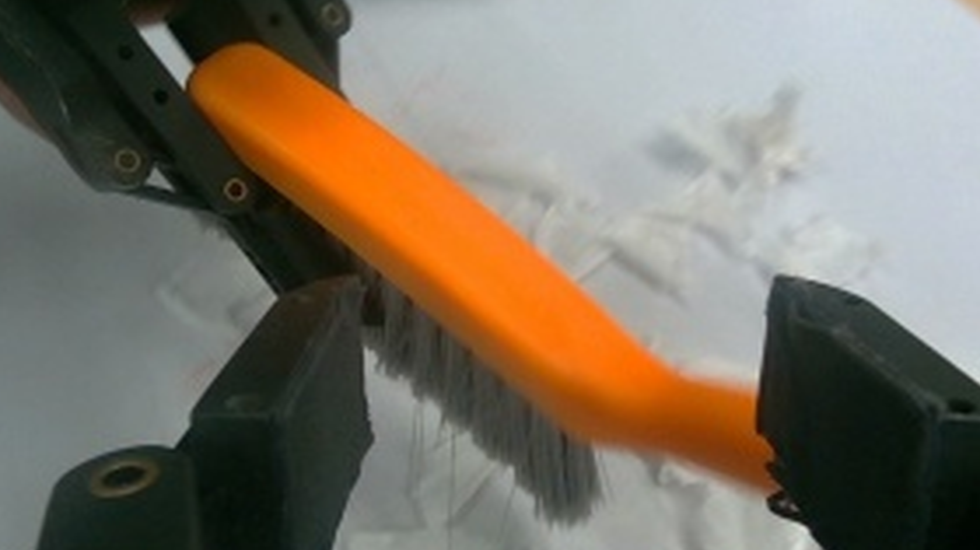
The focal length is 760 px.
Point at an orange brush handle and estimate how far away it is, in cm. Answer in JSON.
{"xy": [418, 229], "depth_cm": 14.5}
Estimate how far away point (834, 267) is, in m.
0.294
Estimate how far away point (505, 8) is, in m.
0.368
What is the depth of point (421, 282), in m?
0.144
